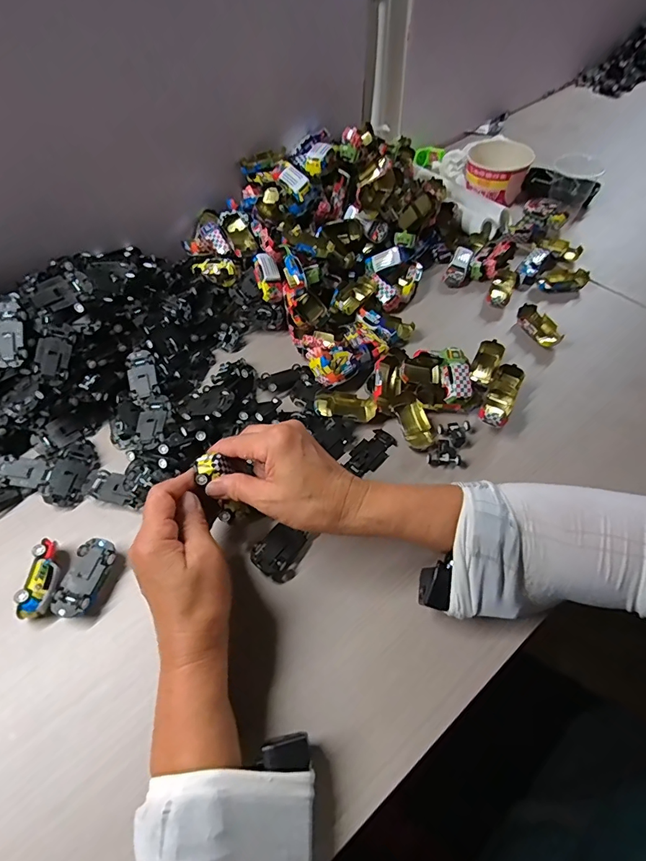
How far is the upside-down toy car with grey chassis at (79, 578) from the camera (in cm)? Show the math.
Edges: (105, 539), (64, 618)
Real size ~ 7.7 cm
Size in the image = sqrt((105 - 64)**2 + (618 - 539)**2) = 89 px
Focal length ~ 430 px
Distance = focal length * real size / size in the image = 430 * 7.7 / 89 = 37.2 cm
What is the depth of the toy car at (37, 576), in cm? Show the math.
Edges: (54, 541), (24, 620)
Real size ~ 7.3 cm
Size in the image = sqrt((54 - 24)**2 + (620 - 541)**2) = 85 px
Distance = focal length * real size / size in the image = 430 * 7.3 / 85 = 36.9 cm
